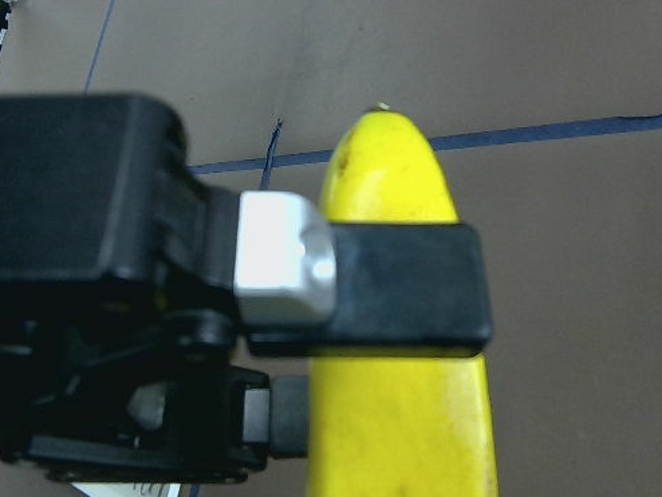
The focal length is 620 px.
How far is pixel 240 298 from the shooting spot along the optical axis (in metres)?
0.089

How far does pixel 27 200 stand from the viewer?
77 mm

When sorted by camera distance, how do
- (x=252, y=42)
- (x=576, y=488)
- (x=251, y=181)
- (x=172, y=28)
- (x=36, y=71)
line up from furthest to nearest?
(x=36, y=71)
(x=172, y=28)
(x=252, y=42)
(x=251, y=181)
(x=576, y=488)

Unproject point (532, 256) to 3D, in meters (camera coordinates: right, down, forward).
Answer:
(0.116, 0.005, 0.354)

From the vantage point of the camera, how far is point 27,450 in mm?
128

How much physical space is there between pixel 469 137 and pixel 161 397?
1.001 ft

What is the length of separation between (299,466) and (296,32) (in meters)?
0.369

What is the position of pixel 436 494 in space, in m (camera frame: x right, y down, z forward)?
(0.019, 0.044, 0.111)

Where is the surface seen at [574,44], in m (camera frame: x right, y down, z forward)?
(0.148, -0.124, 0.373)

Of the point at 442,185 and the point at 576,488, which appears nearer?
the point at 442,185

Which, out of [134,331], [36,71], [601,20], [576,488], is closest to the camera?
[134,331]

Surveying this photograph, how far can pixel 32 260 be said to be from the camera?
0.074 meters

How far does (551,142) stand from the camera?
1.200ft

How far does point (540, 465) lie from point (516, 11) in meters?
0.284

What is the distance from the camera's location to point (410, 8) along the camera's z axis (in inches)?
18.58

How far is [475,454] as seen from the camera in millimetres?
114

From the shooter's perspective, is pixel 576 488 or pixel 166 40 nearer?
pixel 576 488

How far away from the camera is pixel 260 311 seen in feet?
0.302

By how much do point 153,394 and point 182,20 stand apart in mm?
642

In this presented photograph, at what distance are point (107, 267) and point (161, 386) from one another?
8.6 cm

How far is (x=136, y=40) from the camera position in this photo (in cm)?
77.1

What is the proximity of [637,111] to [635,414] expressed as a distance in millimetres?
161

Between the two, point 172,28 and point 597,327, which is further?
point 172,28
